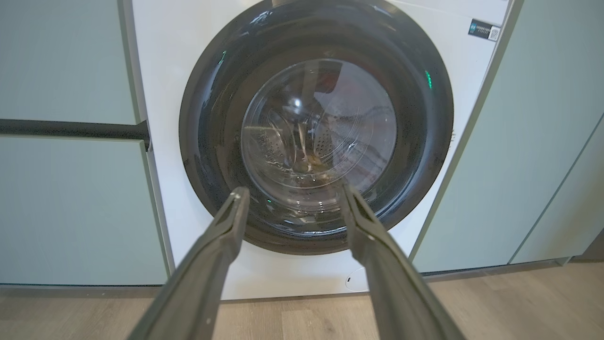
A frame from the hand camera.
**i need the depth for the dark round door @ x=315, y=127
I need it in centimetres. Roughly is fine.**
44

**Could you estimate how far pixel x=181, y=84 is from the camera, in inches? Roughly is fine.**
14

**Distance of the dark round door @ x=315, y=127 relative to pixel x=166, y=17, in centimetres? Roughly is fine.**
29

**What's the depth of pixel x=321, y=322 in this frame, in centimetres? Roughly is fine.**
61

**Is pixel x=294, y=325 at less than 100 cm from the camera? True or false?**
true

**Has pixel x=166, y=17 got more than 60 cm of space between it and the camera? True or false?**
false

